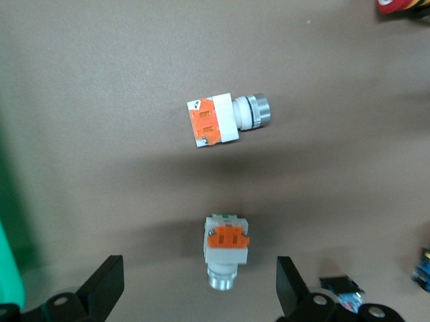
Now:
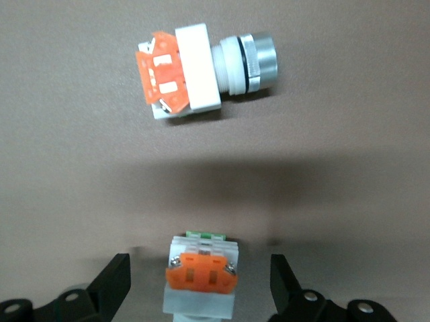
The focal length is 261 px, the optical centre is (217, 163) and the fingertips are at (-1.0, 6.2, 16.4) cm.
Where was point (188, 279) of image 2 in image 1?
[220, 241]
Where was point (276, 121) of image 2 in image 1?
[267, 141]
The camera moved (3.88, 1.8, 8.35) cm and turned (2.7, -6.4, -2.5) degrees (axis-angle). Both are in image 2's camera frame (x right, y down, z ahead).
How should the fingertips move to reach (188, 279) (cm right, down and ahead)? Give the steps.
In image 1: (220, 241)
Lens distortion: small
With the camera's turn undone = (220, 241) rotated by (-2.7, 6.4, 2.5) degrees = (246, 256)
Disparity in x = 246 - 188 = 58 px
Pixels from centre = 246 - 217 = 29 px
Depth = (focal length * move right - pixels from centre * move ahead) / disparity = (261 * 3.88 - 29 * 8.35) / 58 = (1012.68 - 242.15) / 58 = 770.53 / 58 = 13.3 cm
Right of the camera = (x - centre x) * depth / focal length = (188 - 217) * 13.3 / 261 = -1.5 cm
Down from the camera = (y - centre y) * depth / focal length = (279 - 163) * 13.3 / 261 = 5.9 cm
From the fingertips = (right, down, depth) - fingertips = (-1.5, 5.9, 13.3) - (-1.0, 6.2, 16.4) = (-0.5, -0.3, -3.1) cm
Is that point where the fingertips would close? maybe
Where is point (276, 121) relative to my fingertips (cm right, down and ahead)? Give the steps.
In image 1: (267, 141)
Lens distortion: small
With the camera's turn undone = (267, 141) rotated by (-2.7, 6.4, 2.5) degrees = (299, 156)
Disparity in y = 156 - 121 = 35 px
Pixels from centre = 156 - 163 = -7 px
Depth = (focal length * move down - pixels from centre * move ahead) / disparity = (261 * 1.8 - (-7) * 8.35) / 35 = (469.8 - (-58.45)) / 35 = 528.25 / 35 = 15.1 cm
Right of the camera = (x - centre x) * depth / focal length = (276 - 217) * 15.1 / 261 = 3.4 cm
Down from the camera = (y - centre y) * depth / focal length = (121 - 163) * 15.1 / 261 = -2.4 cm
From the fingertips = (right, down, depth) - fingertips = (3.4, -2.4, 15.1) - (-1.0, 6.2, 16.4) = (4.4, -8.6, -1.3) cm
Is that point where the fingertips would close? no
